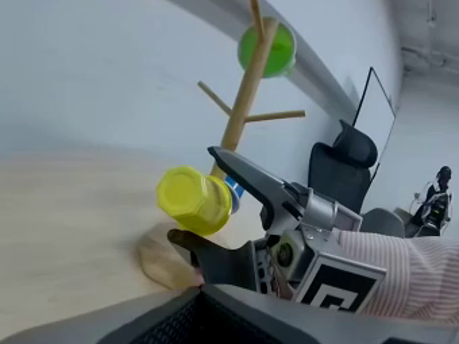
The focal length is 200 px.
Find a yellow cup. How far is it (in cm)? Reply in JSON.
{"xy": [195, 198], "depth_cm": 17.4}
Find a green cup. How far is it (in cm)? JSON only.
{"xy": [281, 57], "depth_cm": 20.9}
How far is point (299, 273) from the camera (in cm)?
12.4
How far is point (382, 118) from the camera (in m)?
1.49
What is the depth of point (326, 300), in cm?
11.3
